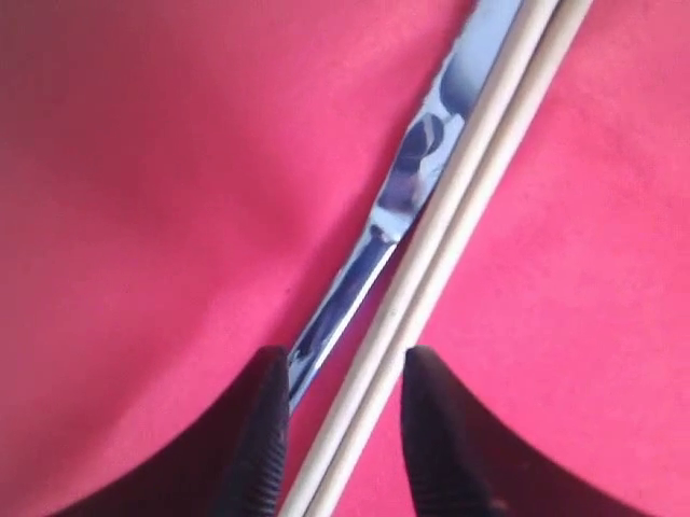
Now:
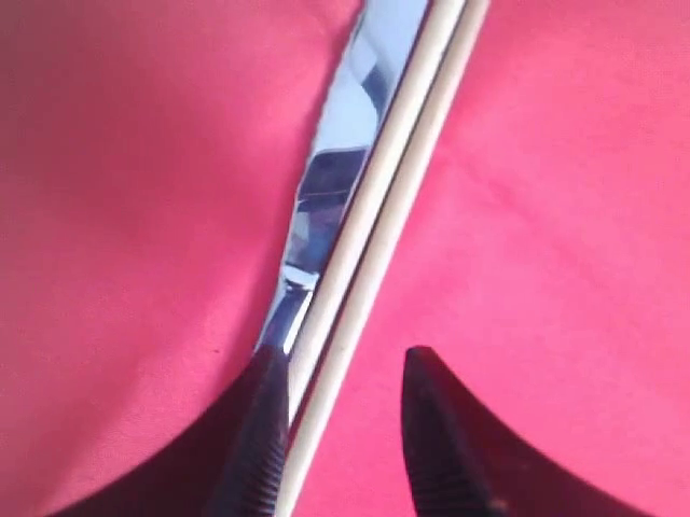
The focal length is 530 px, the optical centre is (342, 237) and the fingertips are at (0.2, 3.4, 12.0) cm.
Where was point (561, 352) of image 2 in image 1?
[658, 321]
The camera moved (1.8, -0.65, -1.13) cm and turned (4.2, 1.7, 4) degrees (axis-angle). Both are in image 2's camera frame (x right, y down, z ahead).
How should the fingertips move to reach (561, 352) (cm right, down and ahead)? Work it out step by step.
Same point in image 1: (658, 321)
Lens distortion: small
Without the rotation = (658, 321) rotated by (-4.2, -1.7, -4) degrees = (647, 338)
Parallax in x = 647 - 561 = 86 px
Pixels from centre = 647 - 342 = 305 px
Depth = (focal length × move right - pixels from centre × move ahead) / parallax = (530 × 1.8 - 305 × (-1.13)) / 86 = (954 - (-344.65)) / 86 = 1298.65 / 86 = 15.1 cm
Right of the camera = (x - centre x) × depth / focal length = (561 - 342) × 15.1 / 530 = 6.2 cm
Down from the camera = (y - centre y) × depth / focal length = (352 - 237) × 15.1 / 530 = 3.3 cm
From the fingertips = (right, down, depth) - fingertips = (6.2, 3.3, 15.1) - (0.2, 3.4, 12.0) = (6.0, -0.1, 3.1) cm
Between the fingers? no
